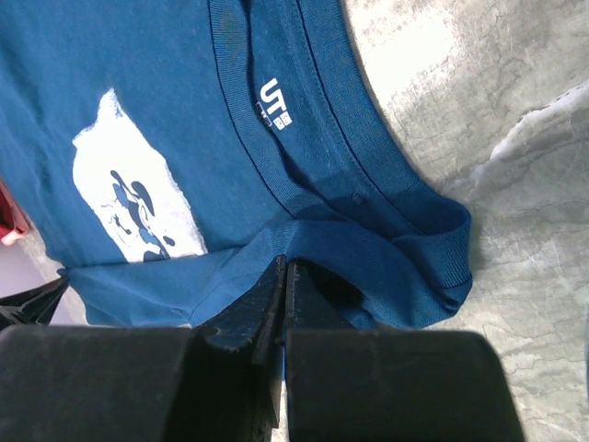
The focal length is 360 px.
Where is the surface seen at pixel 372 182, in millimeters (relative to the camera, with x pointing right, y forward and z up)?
(30, 157, 16)

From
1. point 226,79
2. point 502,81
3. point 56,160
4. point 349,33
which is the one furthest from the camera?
point 56,160

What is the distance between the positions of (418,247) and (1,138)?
53.4 cm

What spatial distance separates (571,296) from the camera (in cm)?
13.2

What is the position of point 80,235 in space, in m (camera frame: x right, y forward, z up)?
(-0.274, 0.444, -0.020)

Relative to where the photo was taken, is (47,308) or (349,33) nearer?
(349,33)

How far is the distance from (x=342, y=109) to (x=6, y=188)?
0.63 metres

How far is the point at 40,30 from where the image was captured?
256 millimetres

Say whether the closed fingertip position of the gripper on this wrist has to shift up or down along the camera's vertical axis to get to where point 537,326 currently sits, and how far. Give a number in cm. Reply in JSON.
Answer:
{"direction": "down", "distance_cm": 2.5}

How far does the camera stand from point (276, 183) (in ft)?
0.63

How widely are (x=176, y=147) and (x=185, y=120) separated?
0.03 metres

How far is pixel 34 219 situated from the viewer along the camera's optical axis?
0.54m

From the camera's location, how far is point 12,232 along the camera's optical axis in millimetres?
570

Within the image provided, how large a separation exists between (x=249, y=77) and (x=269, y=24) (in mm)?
26

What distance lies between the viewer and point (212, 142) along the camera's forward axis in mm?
206

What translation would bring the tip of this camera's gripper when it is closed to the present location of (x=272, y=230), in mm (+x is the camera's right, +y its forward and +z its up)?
(-10, 37, 12)

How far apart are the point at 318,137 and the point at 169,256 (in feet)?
0.68

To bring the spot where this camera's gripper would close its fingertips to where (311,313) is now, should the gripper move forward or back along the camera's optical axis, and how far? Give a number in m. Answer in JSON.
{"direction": "back", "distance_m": 0.062}

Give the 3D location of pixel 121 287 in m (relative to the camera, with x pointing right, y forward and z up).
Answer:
(-0.212, 0.422, -0.081)

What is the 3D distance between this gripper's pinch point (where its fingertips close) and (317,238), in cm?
1.9

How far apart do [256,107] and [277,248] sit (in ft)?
0.23

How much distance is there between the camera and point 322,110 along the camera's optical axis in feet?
0.50

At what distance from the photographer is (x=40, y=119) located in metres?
0.34

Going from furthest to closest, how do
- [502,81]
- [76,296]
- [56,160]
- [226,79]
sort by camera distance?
[76,296] > [56,160] > [226,79] > [502,81]

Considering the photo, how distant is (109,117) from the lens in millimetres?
260

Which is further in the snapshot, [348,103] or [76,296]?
[76,296]
